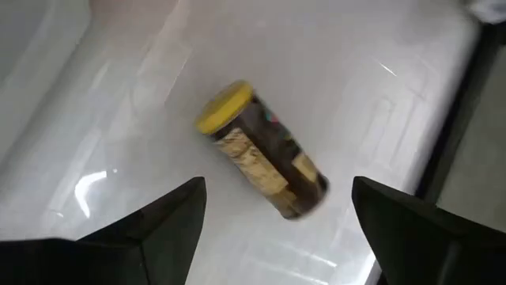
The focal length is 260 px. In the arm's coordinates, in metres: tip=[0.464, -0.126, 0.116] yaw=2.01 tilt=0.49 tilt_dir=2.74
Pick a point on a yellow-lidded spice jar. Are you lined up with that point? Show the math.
Yellow-lidded spice jar: at (245, 130)
Going straight down, the gripper lands at: (217, 160)
Offset right in the image: about 0.004 m
Offset up in the image: about 0.025 m
Image right, in the arm's axes = (cos(yaw), sin(yaw)) = (cos(2.01), sin(2.01)) = (-0.425, 0.905)
Image up, in the arm's axes = (-sin(yaw), cos(yaw)) = (-0.905, -0.425)
Move = offset right * image right + offset up * image up = 0.004 * (-0.425, 0.905) + 0.025 * (-0.905, -0.425) = (-0.024, -0.007) m
Goal = tip + move = (0.464, -0.126) + (-0.024, -0.007) = (0.440, -0.133) m
Length of the move = sqrt((-0.024)^2 + (-0.007)^2) = 0.025 m
Lined up (within 0.02 m)? 0.025 >= 0.02, so no
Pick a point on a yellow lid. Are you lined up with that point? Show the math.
Yellow lid: at (231, 100)
Going straight down, the gripper lands at: (217, 160)
Offset right in the image: about -0.005 m, ignoring height (the point only appears right of the landing spot because of the viewpoint)
Offset up in the image: about 0.043 m
Image right, in the arm's axes = (cos(yaw), sin(yaw)) = (cos(2.01), sin(2.01)) = (-0.425, 0.905)
Image up, in the arm's axes = (-sin(yaw), cos(yaw)) = (-0.905, -0.425)
Move = offset right * image right + offset up * image up = -0.005 * (-0.425, 0.905) + 0.043 * (-0.905, -0.425) = (-0.037, -0.023) m
Goal = tip + move = (0.464, -0.126) + (-0.037, -0.023) = (0.427, -0.149) m
Length of the move = sqrt((-0.037)^2 + (-0.023)^2) = 0.044 m
Lined up (within 0.02 m)? 0.044 >= 0.02, so no
